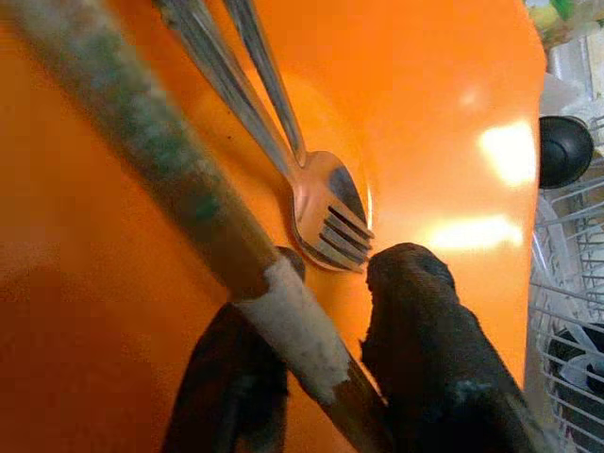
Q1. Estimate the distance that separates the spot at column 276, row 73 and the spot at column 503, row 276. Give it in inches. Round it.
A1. 5 inches

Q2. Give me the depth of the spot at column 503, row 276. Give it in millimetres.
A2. 163 millimetres

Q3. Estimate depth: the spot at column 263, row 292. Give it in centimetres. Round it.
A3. 5 centimetres

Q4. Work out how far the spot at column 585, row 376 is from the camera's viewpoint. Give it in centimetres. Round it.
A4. 30 centimetres

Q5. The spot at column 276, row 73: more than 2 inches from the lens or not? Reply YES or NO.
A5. YES

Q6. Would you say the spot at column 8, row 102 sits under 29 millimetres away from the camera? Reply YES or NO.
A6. NO

